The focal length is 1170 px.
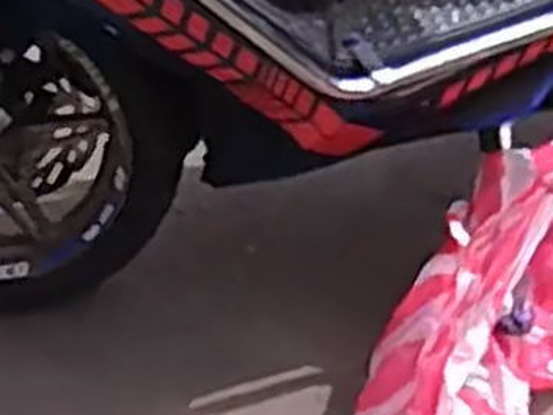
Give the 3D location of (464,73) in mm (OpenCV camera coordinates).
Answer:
(195, -140, 1232)

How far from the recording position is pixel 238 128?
134.3 centimetres

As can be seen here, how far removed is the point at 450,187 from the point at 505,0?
0.403 m

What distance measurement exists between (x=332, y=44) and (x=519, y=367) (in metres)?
0.391

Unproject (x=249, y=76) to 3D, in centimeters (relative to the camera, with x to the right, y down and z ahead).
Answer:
(-2.8, -13.1, 117.4)

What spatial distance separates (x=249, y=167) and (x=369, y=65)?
250mm

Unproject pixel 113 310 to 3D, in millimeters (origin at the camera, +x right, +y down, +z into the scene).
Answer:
(-195, 123, 1395)

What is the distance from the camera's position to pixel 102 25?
127.5 centimetres

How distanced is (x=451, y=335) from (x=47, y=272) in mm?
534

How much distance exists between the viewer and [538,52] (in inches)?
49.23

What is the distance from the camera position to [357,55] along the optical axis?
1191mm

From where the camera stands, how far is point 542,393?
126.3 cm

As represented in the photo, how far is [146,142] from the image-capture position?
1360 millimetres

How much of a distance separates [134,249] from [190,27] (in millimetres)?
386

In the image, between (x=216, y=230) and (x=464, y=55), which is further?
(x=216, y=230)

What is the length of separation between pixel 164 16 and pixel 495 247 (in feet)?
1.265

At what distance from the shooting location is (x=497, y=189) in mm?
1277

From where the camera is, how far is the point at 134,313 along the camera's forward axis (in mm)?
1387

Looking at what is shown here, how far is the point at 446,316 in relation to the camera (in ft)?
3.725

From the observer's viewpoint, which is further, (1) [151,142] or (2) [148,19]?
(1) [151,142]
